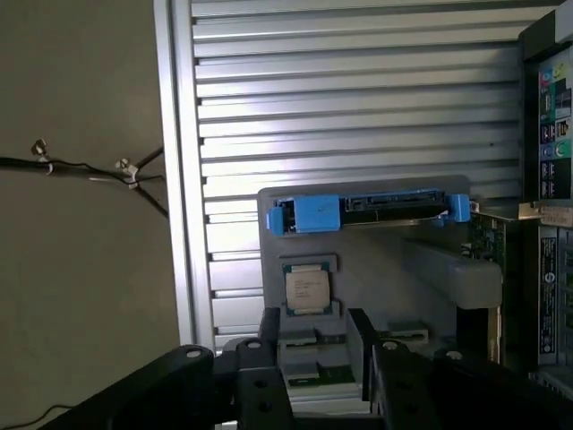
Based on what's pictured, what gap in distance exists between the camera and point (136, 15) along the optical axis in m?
1.11

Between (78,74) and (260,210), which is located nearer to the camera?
(260,210)

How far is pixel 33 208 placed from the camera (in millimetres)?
1151

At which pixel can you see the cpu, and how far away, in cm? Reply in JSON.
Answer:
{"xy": [308, 289], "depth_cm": 33.7}

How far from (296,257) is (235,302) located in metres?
0.08

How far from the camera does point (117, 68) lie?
1.12 metres

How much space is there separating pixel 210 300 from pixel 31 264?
1.12 metres

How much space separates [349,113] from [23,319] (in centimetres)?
133.5

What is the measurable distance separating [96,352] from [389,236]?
1196 millimetres

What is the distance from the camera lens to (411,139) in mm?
353

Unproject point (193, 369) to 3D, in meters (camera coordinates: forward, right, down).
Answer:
(0.098, -0.026, 0.042)

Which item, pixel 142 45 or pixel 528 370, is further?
pixel 142 45

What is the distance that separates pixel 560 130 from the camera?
0.31 metres

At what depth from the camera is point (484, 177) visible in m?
0.36

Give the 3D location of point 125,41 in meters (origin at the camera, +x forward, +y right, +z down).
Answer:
(1.114, -0.512, -0.567)

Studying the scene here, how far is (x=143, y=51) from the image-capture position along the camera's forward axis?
111.5cm

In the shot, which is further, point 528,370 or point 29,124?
point 29,124

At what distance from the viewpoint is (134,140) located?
3.706ft
